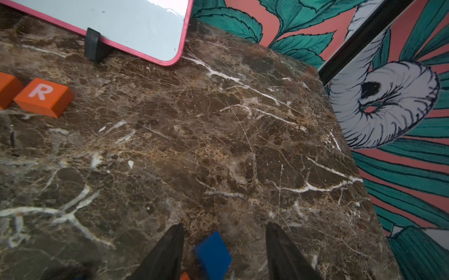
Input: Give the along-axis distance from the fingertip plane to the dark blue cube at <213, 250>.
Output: 2.7 cm.
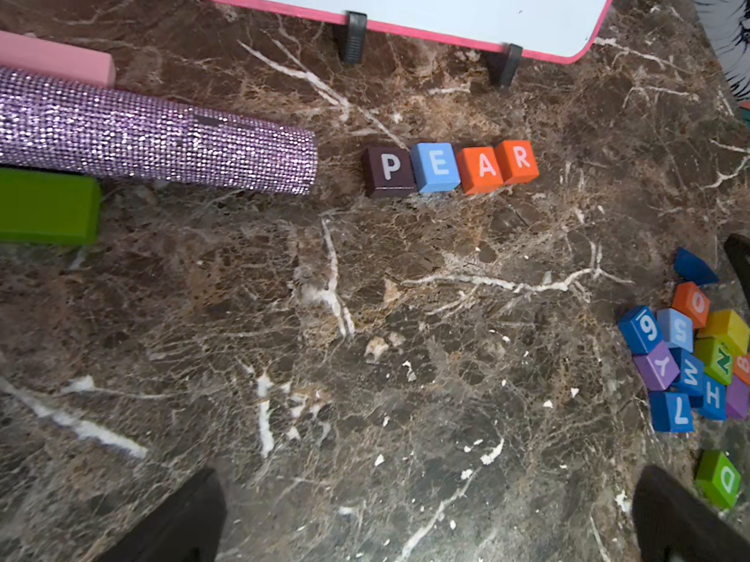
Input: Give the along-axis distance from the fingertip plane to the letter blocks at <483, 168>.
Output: 24.9 cm.
